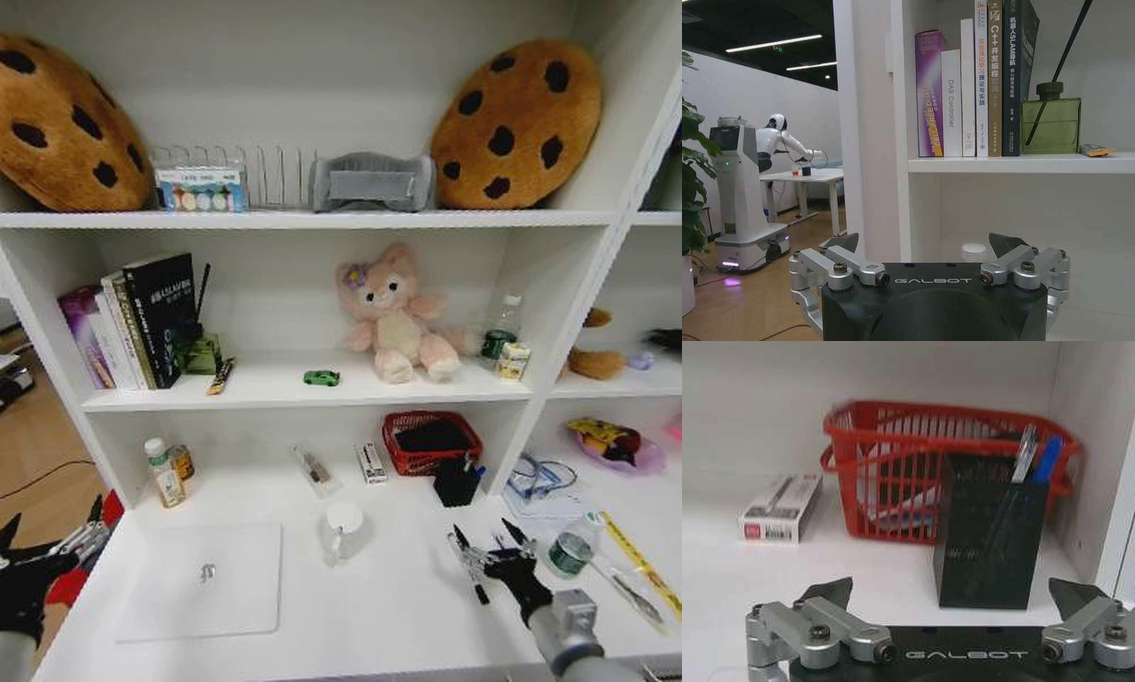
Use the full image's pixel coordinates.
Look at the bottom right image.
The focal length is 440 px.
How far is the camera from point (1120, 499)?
343mm

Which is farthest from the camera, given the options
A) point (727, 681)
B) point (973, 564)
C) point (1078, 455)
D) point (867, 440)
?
point (1078, 455)

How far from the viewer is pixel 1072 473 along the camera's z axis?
45.0 cm

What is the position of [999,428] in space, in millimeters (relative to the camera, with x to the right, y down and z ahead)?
(116, -104, 550)

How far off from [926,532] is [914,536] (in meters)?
0.014

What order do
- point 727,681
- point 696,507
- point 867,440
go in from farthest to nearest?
point 696,507 → point 867,440 → point 727,681

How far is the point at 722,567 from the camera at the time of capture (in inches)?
15.40

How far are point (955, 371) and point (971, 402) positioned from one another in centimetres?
4.4

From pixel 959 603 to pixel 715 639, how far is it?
0.176m

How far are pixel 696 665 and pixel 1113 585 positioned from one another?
0.321 metres

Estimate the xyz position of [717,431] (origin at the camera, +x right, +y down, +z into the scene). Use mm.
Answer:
(-250, -106, 586)

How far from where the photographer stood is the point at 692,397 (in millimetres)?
571

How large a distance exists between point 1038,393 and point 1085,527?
21.7 cm

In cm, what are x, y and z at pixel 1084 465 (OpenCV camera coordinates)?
(16.9, -4.3, 41.5)

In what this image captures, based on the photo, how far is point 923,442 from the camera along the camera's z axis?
382 millimetres

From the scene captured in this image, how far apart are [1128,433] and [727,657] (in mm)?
323

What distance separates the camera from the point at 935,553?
1.308 feet

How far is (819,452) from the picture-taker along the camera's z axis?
0.588m

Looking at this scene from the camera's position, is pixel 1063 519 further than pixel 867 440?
Yes

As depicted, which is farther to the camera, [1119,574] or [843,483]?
[843,483]

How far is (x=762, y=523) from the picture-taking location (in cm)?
43.1

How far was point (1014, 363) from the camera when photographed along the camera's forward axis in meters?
0.532
